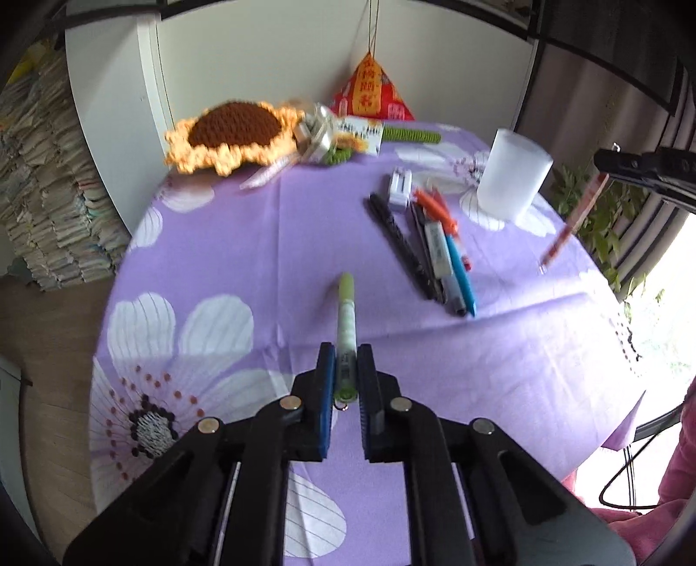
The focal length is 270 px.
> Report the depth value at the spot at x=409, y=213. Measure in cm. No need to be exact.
27
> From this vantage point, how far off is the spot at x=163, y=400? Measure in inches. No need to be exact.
6
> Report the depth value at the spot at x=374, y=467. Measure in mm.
134
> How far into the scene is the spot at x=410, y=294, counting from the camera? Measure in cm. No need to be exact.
21
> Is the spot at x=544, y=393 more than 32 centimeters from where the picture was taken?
no
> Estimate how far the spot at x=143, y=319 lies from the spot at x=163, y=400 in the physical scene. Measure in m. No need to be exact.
0.08
